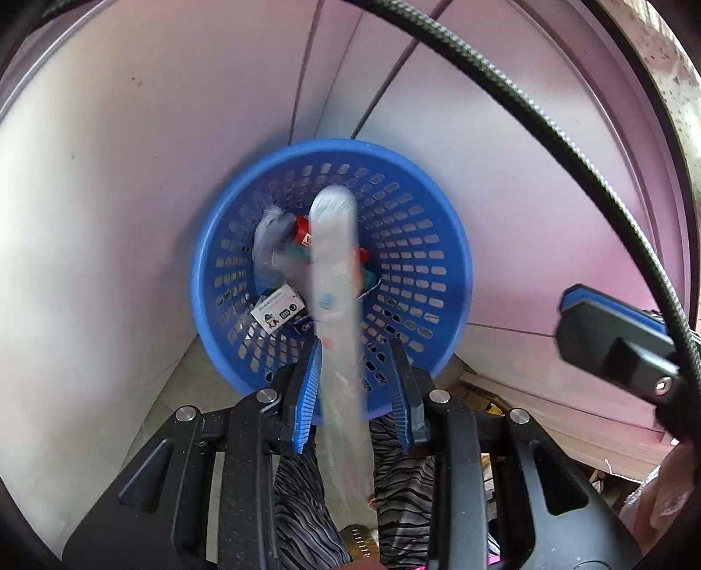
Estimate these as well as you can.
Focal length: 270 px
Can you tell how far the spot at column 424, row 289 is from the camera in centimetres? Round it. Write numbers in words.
twenty-six centimetres
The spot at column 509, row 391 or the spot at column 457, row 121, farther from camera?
the spot at column 509, row 391
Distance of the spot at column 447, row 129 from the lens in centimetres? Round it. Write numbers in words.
sixteen centimetres
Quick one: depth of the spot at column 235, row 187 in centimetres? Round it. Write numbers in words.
fifteen centimetres
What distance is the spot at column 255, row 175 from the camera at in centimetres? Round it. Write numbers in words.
sixteen centimetres
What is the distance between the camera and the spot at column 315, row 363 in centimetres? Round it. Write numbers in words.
ten centimetres
